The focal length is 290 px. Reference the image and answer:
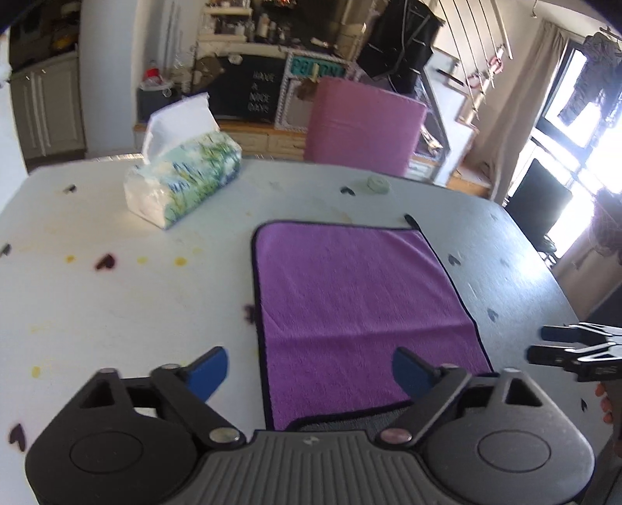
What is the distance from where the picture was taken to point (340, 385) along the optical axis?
26.9 centimetres

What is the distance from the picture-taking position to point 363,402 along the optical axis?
0.861ft

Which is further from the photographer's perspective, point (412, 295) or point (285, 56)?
point (285, 56)

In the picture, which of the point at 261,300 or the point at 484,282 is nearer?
the point at 261,300

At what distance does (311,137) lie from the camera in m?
1.652

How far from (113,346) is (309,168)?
453 mm

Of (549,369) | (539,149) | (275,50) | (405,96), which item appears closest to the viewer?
(549,369)

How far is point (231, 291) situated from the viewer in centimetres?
31.4

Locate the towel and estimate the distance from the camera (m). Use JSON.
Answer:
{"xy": [362, 311], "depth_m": 0.333}

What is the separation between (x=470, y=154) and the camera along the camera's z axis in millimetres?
2568

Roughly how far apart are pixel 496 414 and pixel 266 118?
209.8 cm

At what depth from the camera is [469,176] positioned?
7.641ft

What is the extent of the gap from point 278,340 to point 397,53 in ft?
6.312

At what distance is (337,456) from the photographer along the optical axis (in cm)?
5.4

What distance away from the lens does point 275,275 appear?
337 millimetres

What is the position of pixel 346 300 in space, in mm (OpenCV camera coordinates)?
(43, 21, 338)

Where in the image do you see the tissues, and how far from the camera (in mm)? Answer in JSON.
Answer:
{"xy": [183, 179], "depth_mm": 330}

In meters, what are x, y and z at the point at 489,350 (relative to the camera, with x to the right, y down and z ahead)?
(0.253, 0.095, 0.345)

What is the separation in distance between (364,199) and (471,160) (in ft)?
9.585

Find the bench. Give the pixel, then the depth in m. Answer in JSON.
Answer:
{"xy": [117, 303], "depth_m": 0.267}
